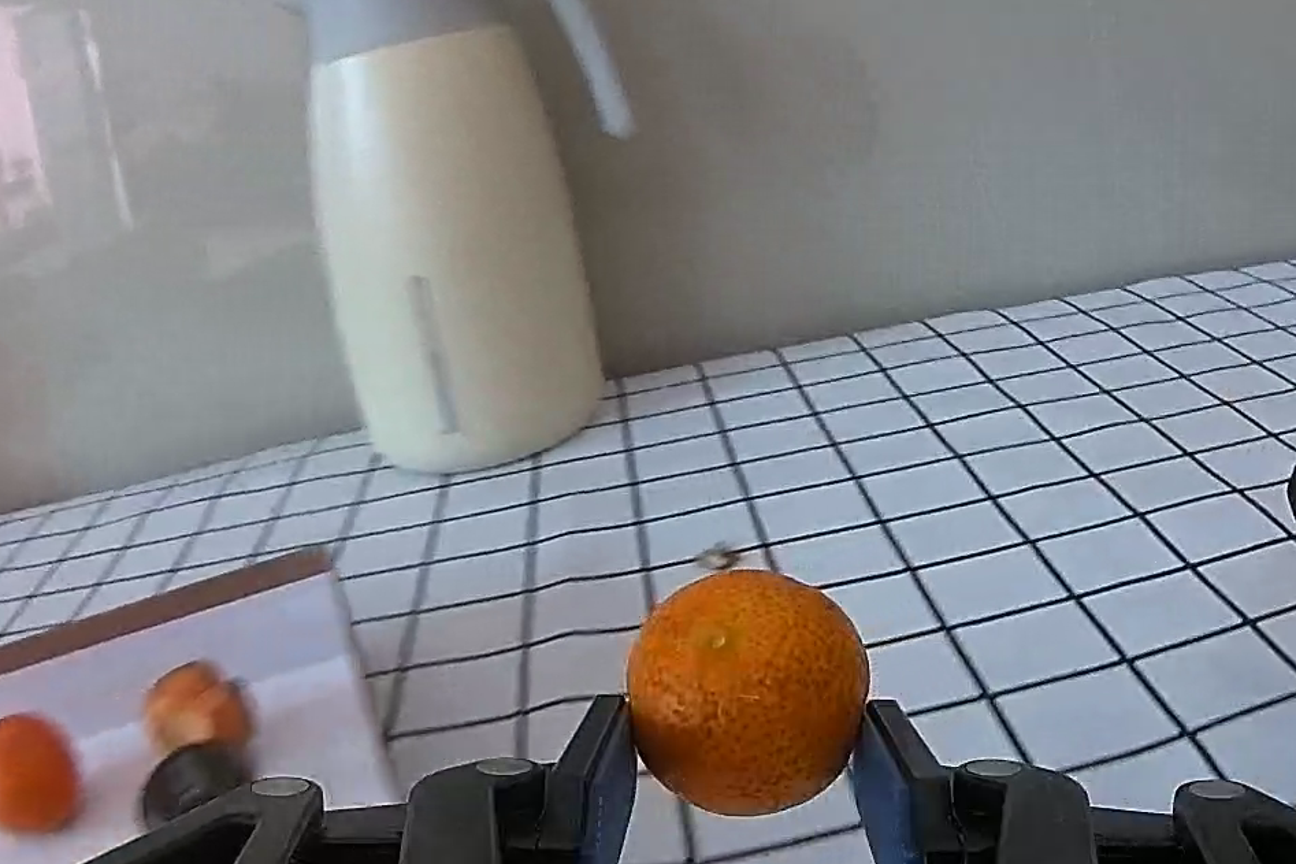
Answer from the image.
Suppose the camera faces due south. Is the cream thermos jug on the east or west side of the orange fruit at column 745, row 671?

east

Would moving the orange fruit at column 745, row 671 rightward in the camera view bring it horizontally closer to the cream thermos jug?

no

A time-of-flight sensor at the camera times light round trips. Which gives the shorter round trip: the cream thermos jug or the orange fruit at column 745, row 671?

the orange fruit

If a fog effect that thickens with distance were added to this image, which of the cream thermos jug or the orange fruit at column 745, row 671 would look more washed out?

the cream thermos jug

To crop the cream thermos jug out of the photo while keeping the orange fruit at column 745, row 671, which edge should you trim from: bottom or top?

top

